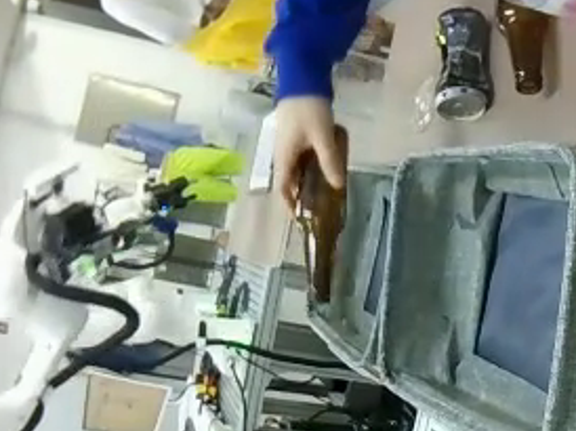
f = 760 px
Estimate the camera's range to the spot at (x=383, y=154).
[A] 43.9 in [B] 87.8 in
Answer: A
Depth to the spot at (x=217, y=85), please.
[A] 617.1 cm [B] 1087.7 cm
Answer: A
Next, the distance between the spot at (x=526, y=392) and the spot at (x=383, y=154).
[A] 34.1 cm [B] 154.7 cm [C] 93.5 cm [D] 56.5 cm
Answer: D
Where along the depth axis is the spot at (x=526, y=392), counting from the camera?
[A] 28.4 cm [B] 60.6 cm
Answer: B
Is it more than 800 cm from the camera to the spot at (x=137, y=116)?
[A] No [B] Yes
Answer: A
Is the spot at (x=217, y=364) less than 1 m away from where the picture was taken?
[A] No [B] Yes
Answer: A
